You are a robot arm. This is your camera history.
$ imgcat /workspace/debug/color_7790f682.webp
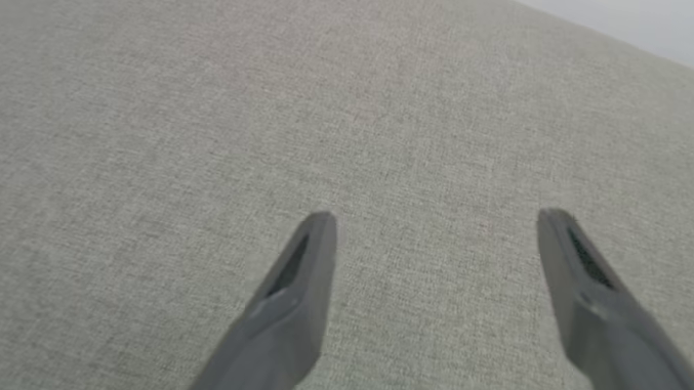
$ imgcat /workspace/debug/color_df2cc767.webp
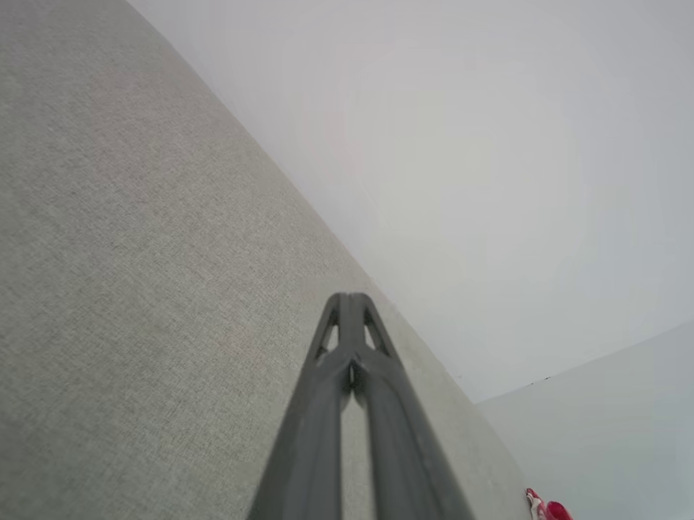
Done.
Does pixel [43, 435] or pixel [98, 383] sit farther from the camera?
My answer is pixel [98, 383].

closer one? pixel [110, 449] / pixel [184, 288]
That's pixel [110, 449].

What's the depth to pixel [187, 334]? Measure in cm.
Around 20.0 centimeters.

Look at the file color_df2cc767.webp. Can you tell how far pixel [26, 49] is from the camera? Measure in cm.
It's about 21.0 centimeters away.

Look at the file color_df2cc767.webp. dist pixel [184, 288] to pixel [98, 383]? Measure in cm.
~6.7 centimeters

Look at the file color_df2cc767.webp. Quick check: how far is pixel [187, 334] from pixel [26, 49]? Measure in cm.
They're about 20.9 centimeters apart.

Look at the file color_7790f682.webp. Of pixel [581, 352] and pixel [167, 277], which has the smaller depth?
Should be pixel [581, 352].

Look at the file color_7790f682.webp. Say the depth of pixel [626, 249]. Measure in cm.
Looks like 22.1 centimeters.

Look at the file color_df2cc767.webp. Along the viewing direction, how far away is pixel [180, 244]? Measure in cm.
It's 22.5 centimeters away.

